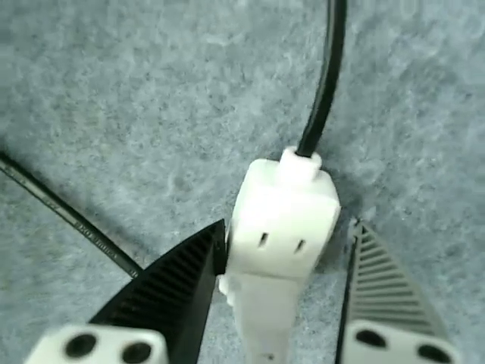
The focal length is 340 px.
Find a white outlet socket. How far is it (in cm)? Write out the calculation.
Position in the image: (285, 220)
Opposite edges: (269, 274), (301, 157)
Apparent size = sqrt((301 - 269)^2 + (274 - 157)^2) = 121 px
Actual size ≈ 4.0 cm
Distance = focal length * actual size / apparent size = 340 * 4.0 / 121 = 11.2 cm
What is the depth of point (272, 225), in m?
0.105
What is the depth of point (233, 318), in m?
0.154
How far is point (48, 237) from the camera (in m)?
0.138
